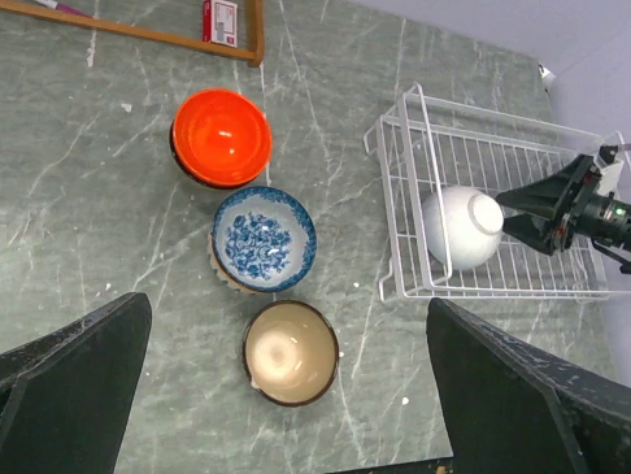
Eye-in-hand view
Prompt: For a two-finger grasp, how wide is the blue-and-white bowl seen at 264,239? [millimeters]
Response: 118mm.

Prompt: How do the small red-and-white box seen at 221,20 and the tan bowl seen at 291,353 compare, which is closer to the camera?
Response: The tan bowl.

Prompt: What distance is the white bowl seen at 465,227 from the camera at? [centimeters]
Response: 64.3cm.

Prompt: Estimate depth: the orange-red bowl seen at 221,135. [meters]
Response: 0.590m.

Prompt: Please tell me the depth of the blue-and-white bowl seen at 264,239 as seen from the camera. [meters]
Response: 0.600m.

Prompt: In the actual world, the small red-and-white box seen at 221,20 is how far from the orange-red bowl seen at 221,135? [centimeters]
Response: 19.9cm.

